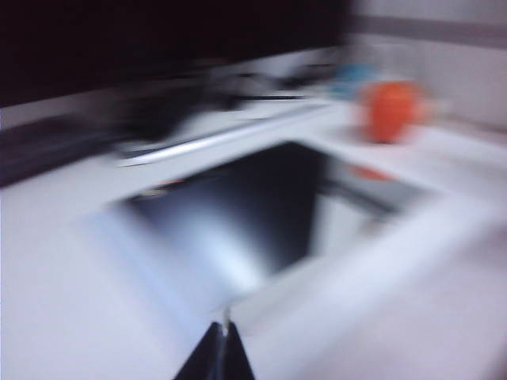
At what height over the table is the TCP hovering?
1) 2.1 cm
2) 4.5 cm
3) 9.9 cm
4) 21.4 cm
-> 3) 9.9 cm
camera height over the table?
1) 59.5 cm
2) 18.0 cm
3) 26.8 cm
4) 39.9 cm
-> 2) 18.0 cm
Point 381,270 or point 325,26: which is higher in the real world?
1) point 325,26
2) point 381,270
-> 1) point 325,26
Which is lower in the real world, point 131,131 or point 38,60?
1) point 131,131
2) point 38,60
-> 1) point 131,131
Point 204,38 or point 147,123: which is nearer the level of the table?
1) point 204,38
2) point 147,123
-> 2) point 147,123
